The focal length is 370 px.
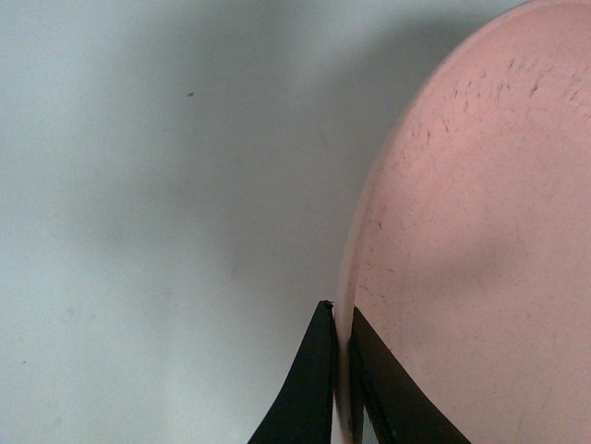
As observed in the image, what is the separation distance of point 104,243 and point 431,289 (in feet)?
0.45

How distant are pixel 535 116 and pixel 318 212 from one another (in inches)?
3.84

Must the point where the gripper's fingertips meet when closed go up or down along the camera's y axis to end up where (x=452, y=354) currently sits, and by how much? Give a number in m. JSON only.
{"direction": "down", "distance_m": 0.024}

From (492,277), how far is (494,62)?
77 mm

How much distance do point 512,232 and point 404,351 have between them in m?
0.06

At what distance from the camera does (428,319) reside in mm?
126

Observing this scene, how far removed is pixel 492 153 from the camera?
0.454 ft

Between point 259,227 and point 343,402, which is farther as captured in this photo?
point 259,227

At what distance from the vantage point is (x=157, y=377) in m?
0.16

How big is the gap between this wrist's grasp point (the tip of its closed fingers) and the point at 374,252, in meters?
0.03

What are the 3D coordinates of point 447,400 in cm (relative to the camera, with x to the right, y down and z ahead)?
(5.3, 6.1, 12.8)

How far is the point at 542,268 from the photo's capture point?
14.5 centimetres

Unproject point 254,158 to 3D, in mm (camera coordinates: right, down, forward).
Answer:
(-19, -33, 175)

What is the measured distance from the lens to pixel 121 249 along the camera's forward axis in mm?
165

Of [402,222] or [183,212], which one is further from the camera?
[183,212]

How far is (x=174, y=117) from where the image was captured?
17.3cm

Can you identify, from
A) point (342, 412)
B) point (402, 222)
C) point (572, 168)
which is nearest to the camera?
point (342, 412)

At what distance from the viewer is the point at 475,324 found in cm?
13.3

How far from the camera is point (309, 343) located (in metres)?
0.08

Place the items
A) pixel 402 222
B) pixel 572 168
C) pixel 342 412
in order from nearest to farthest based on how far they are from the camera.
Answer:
pixel 342 412 < pixel 402 222 < pixel 572 168

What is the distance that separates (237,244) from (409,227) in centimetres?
8.1

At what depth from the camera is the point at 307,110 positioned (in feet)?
0.59

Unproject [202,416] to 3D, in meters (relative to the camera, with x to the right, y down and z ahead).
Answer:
(-0.041, 0.085, 0.164)

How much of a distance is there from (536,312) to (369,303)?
0.08 meters

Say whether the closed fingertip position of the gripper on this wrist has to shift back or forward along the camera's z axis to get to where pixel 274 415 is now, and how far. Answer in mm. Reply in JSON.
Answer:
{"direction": "back", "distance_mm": 39}

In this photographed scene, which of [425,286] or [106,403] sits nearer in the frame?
[425,286]

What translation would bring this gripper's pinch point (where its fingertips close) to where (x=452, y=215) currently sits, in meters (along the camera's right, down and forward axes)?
(0.047, -0.025, 0.029)
